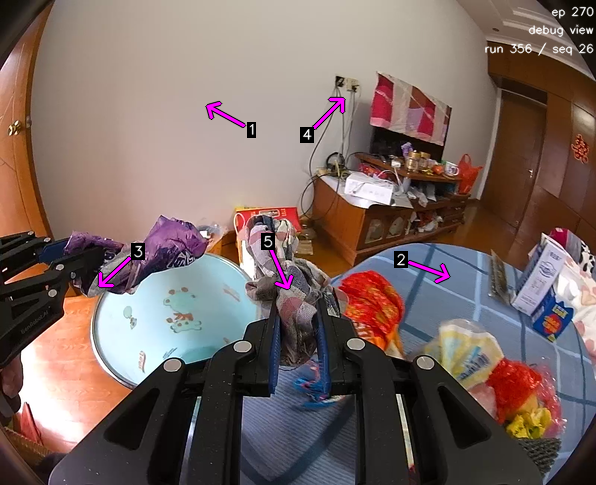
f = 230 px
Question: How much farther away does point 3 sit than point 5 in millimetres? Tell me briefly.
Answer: About 31mm further away.

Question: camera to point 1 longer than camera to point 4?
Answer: no

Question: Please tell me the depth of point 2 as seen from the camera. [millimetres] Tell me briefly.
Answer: Looks like 301mm.

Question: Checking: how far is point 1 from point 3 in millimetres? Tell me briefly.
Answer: Close to 1145mm.

